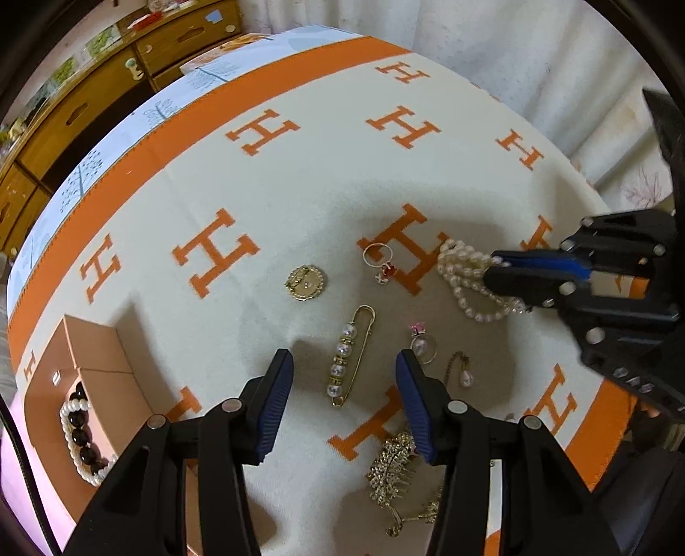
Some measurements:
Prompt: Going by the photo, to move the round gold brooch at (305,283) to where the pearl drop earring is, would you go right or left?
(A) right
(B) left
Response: A

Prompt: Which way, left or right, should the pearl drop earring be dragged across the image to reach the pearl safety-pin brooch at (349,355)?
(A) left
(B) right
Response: A

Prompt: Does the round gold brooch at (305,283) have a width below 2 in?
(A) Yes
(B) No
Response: A

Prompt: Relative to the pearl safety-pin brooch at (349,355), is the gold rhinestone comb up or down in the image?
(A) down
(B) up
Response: A

